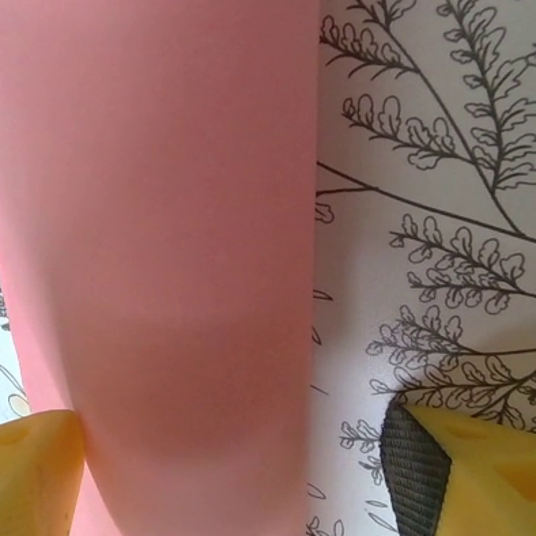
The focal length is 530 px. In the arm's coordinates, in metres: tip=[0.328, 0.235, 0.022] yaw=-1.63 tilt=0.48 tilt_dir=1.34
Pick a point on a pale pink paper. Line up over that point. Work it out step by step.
Pale pink paper: pixel (128, 41)
Where the gripper would land: (237, 430)
Offset right in the image ≈ -0.014 m
Offset up in the image ≈ 0.064 m
Image right, in the arm's axes = (cos(yaw), sin(yaw)) = (cos(-1.63), sin(-1.63)) = (-0.059, -0.998)
Image up, in the arm's axes = (-sin(yaw), cos(yaw)) = (0.998, -0.059)
Move = offset right × image right + offset up × image up = -0.014 × (-0.059, -0.998) + 0.064 × (0.998, -0.059) = (0.065, 0.010) m
New position = tip + move = (0.328, 0.235) + (0.065, 0.010) = (0.393, 0.245) m
Distance to move = √(0.065² + 0.010²) = 0.066 m
Lined up to begin with (within 0.02 m)? 0.066 ≥ 0.02, so no
